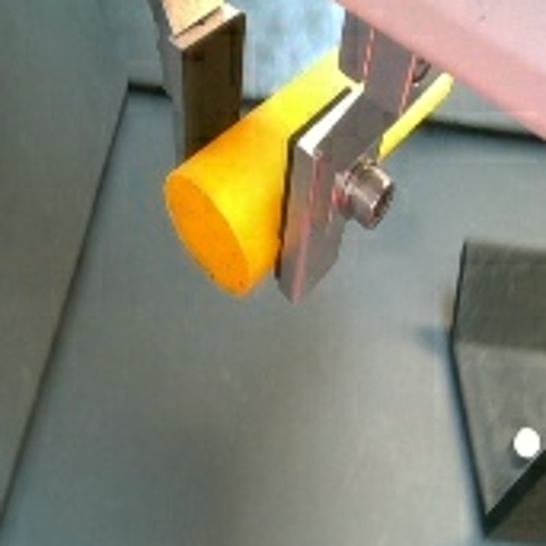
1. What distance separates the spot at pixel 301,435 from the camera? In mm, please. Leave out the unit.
238
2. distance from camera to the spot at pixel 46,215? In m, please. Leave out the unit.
0.255
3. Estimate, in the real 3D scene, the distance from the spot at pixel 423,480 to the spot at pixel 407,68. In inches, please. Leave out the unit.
6.8
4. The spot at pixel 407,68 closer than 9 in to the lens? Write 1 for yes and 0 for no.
1
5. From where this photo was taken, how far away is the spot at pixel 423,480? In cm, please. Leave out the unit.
23.5
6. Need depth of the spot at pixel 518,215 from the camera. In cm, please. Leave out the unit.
34.3
